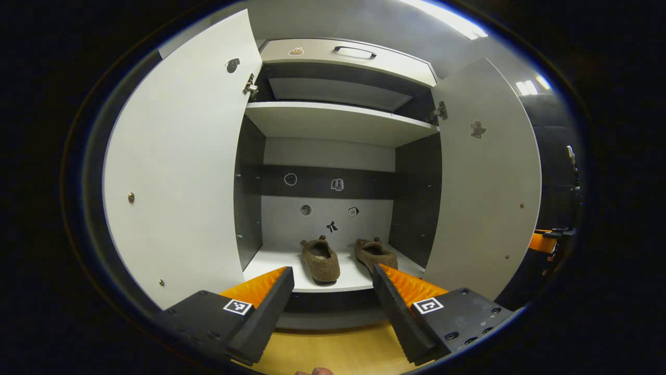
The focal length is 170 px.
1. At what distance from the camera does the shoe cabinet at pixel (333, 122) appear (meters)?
The depth is 0.400 meters.
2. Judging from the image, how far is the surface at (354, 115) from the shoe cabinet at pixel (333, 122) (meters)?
Roughly 0.073 meters.
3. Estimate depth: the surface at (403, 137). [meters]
The surface at (403, 137) sits about 0.459 meters away.
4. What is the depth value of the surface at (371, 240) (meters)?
0.611 meters.
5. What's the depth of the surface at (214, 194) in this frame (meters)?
0.203 meters from the camera.
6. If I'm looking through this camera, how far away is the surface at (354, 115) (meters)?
0.346 meters, roughly.
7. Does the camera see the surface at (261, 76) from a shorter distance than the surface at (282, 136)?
yes
